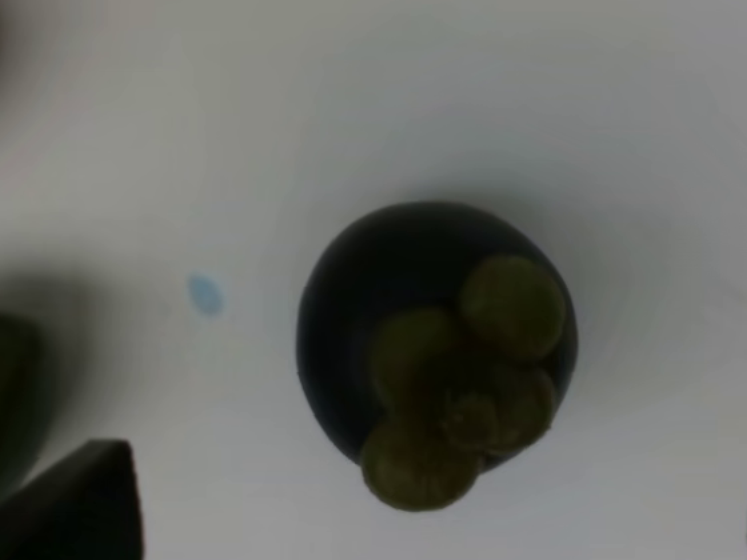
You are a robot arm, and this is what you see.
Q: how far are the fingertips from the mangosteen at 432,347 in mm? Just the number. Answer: 41
